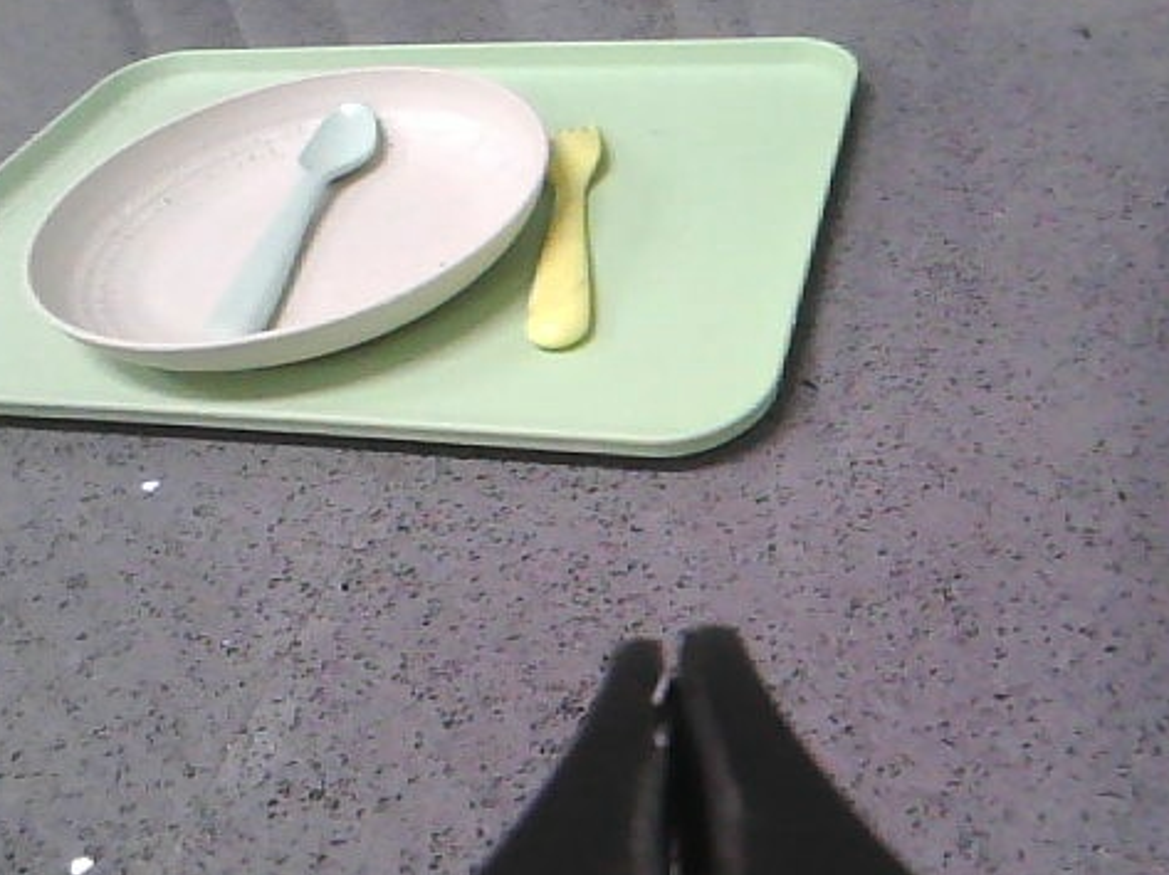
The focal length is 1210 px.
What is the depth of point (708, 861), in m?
0.080
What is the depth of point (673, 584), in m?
0.329
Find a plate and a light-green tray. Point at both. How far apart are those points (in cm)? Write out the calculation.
Plate: pixel (137, 255), depth ≈ 48.0 cm
Light-green tray: pixel (722, 127), depth ≈ 51.4 cm
Offset in the image plane ≈ 23.8 cm
Depth offset = 51.4 − 48.0 = 3.4 cm
Distance = √(offset in the image plane² + depth offset²) = √(23.8² + 3.4²) = 24.0 cm
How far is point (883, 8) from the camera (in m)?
0.584
